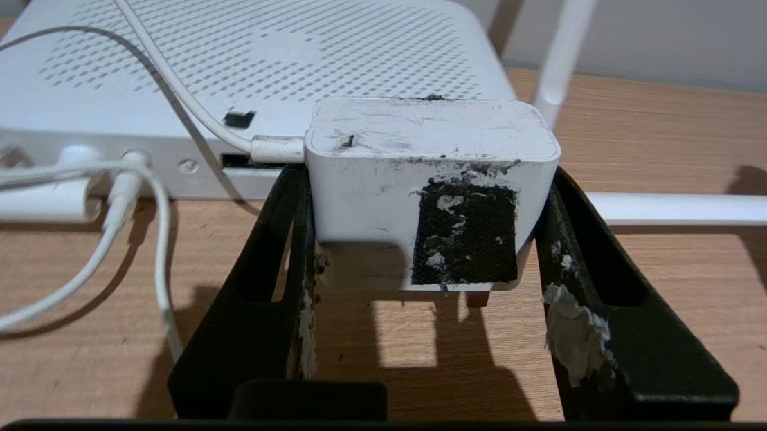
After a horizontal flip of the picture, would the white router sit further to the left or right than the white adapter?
Right
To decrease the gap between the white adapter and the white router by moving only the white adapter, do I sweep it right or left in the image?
Left
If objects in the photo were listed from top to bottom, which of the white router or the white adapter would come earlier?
The white router
